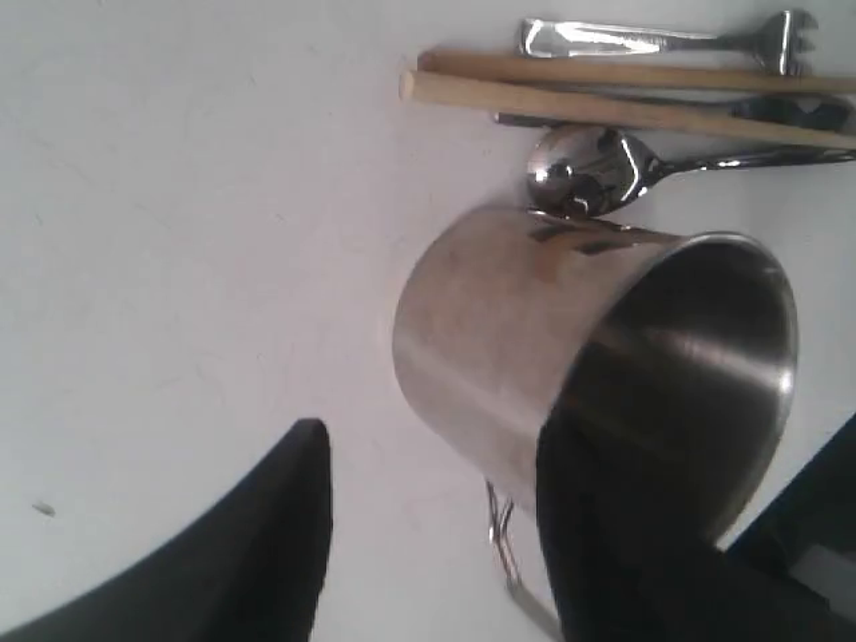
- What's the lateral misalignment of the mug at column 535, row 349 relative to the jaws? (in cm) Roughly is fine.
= 2 right
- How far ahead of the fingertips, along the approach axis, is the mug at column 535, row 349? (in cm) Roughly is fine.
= 3
